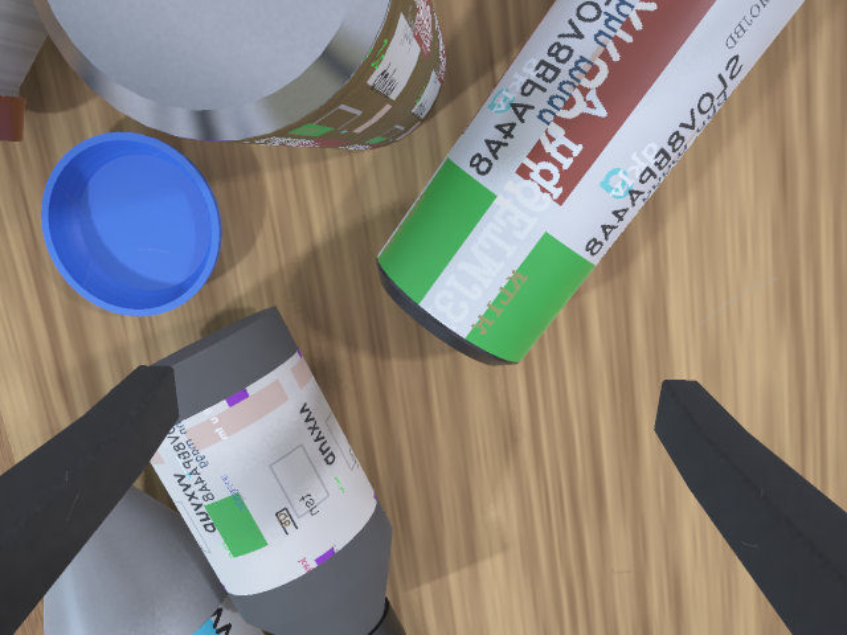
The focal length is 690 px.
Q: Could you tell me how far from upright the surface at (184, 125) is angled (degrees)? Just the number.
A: 45
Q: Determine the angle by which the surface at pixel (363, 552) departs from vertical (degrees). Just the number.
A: 33
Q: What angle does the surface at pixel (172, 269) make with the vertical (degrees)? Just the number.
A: 90
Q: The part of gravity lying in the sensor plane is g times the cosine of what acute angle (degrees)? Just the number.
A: 76
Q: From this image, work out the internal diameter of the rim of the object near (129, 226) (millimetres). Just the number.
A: 55
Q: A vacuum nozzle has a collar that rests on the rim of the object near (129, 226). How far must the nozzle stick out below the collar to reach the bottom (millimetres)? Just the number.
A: 10
